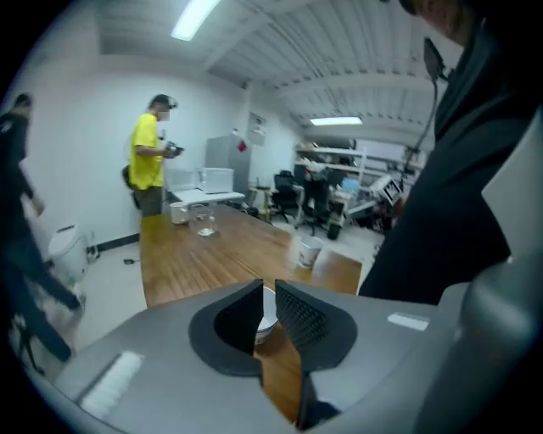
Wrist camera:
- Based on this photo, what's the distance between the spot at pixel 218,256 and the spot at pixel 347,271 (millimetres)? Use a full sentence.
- Between the spot at pixel 218,256 and the spot at pixel 347,271, the distance is 442 millimetres.
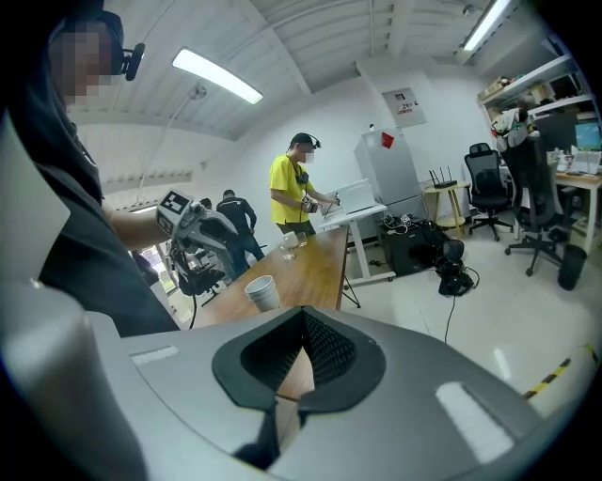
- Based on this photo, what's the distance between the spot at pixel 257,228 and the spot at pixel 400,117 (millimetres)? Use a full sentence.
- Between the spot at pixel 257,228 and the spot at pixel 400,117, the distance is 3113 millimetres.
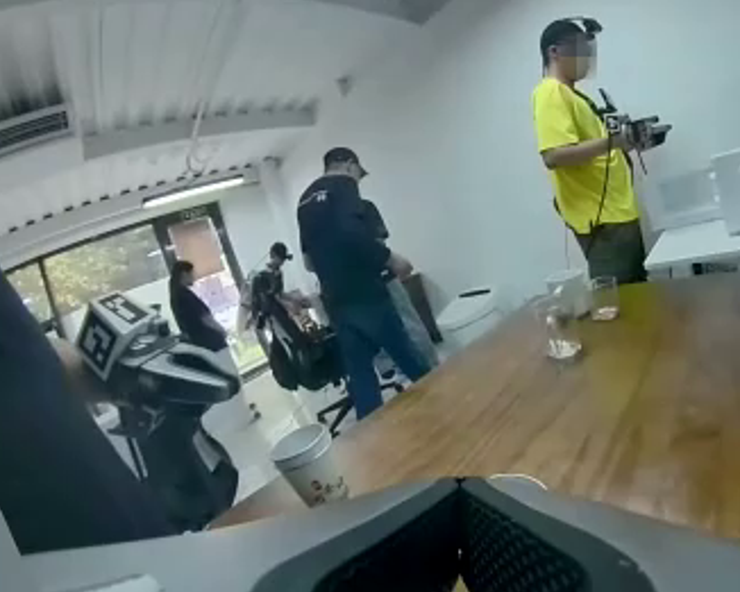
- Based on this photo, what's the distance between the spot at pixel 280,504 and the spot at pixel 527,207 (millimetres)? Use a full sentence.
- Between the spot at pixel 280,504 and the spot at pixel 527,207, the distance is 2307 millimetres.
